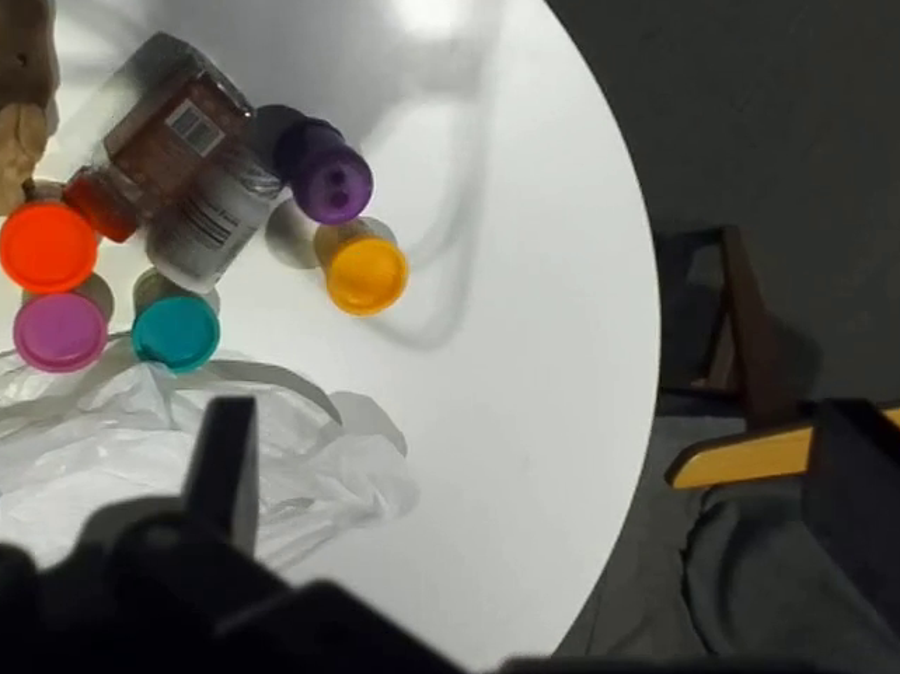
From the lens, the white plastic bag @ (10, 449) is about 58.7 centimetres away.
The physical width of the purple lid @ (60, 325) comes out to 4.9 centimetres.
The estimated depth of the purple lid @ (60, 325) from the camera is 55.1 centimetres.
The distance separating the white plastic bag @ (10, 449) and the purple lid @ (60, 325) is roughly 9.0 centimetres.
